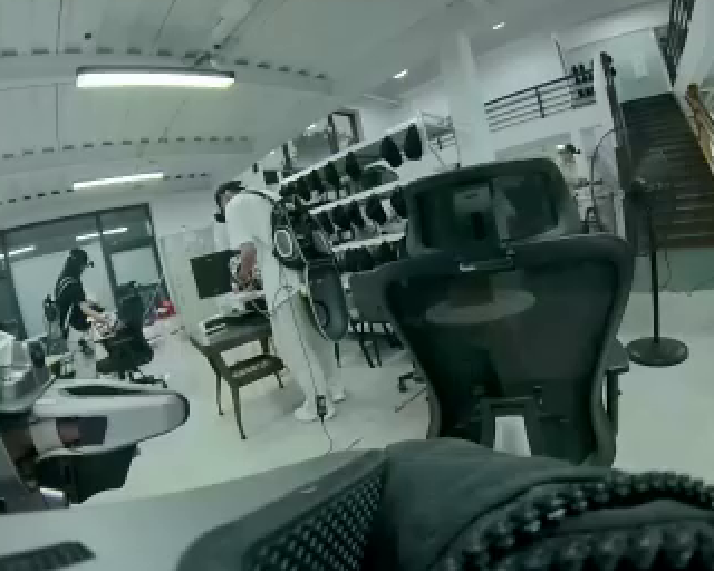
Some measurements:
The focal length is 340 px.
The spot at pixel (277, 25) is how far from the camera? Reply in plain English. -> In camera coordinates, the spot at pixel (277, 25) has a depth of 2330 mm.
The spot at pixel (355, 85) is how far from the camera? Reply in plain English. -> In camera coordinates, the spot at pixel (355, 85) has a depth of 3297 mm.
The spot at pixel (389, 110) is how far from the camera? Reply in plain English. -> In camera coordinates, the spot at pixel (389, 110) has a depth of 8255 mm.
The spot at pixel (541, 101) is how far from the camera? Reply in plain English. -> In camera coordinates, the spot at pixel (541, 101) has a depth of 6495 mm.
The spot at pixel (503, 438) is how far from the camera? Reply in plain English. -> In camera coordinates, the spot at pixel (503, 438) has a depth of 695 mm.
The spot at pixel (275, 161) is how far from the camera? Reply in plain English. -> In camera coordinates, the spot at pixel (275, 161) has a depth of 7622 mm.
